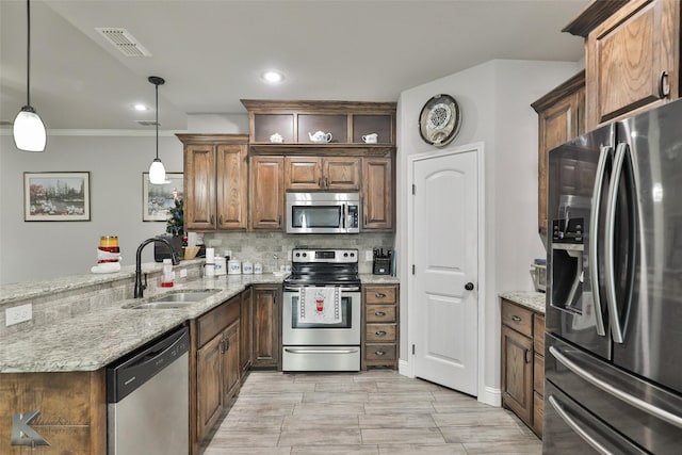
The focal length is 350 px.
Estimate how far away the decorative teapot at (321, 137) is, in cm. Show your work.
Edge pixels: (308, 135), (332, 136)
Real size ≈ 25.9 cm
Size in the image = √((332 − 308)² + (136 − 135)²) = 24 px
Distance from the camera = focal length × real size ÷ size in the image = 350 × 25.9 ÷ 24 = 377.7 cm
